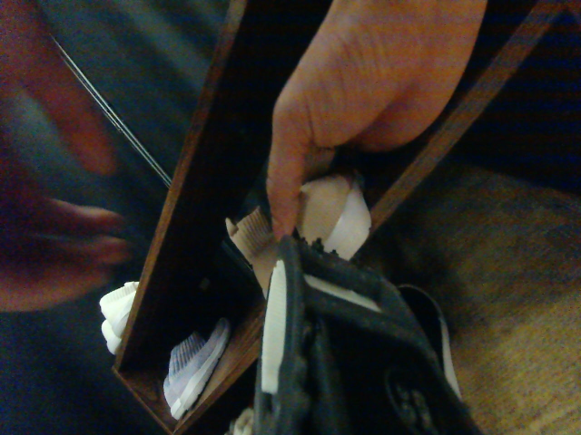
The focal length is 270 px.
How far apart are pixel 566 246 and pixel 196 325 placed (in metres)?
0.409

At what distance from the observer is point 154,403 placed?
361mm

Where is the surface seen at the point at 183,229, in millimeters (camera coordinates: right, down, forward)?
(-90, 34, 272)

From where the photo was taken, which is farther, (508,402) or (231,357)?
(231,357)

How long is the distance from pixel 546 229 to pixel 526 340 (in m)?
0.083

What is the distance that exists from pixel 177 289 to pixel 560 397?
347 millimetres

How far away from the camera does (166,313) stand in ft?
1.206

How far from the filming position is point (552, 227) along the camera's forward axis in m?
0.195

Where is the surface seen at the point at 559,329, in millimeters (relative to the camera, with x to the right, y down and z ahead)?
(166, 78, 157)

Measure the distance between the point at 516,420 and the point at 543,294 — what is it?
78mm

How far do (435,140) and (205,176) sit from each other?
0.588ft

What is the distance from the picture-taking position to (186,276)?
35.0 cm

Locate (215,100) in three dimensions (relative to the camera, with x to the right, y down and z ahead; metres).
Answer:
(-0.042, -0.069, 0.196)

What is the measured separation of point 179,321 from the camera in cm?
40.5

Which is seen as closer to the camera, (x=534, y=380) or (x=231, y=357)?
(x=534, y=380)

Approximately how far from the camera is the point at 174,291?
34.7cm

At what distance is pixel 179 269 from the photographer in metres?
0.321

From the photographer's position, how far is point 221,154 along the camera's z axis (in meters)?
0.242

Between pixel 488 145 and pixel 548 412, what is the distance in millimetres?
244

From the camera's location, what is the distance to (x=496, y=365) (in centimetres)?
17.5
